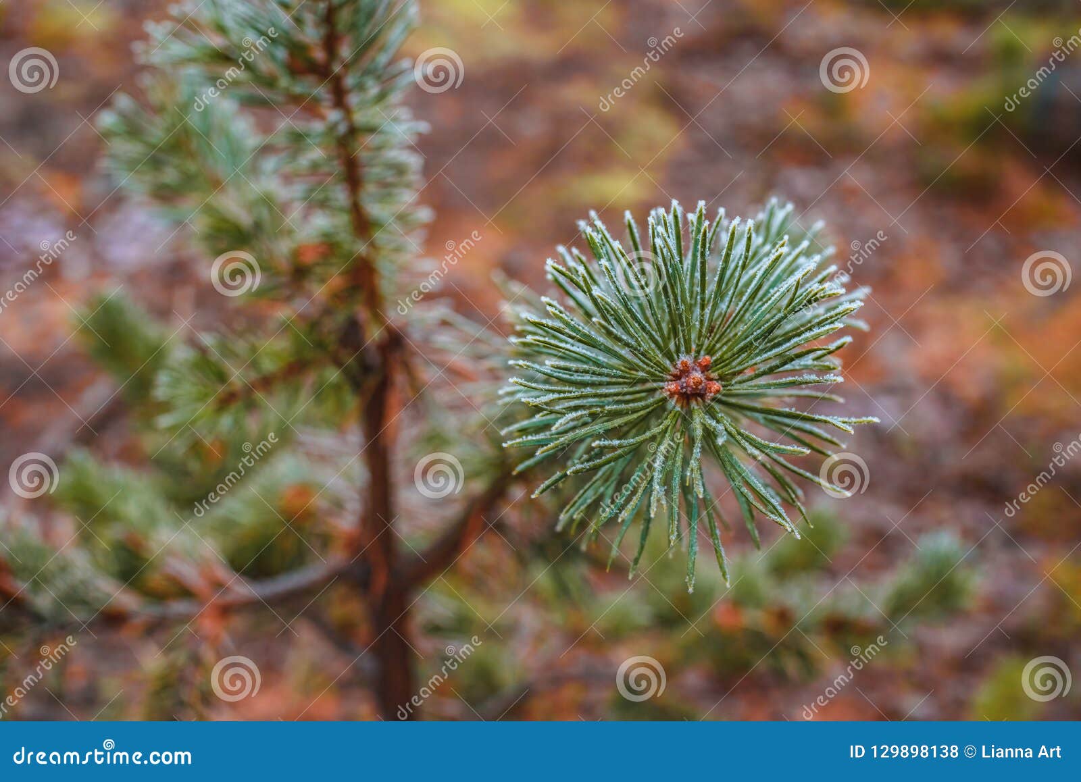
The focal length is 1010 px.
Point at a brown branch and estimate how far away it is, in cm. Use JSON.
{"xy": [237, 595], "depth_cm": 39.3}
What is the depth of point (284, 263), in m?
0.360
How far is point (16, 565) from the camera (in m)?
0.381
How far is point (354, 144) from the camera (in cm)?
32.7
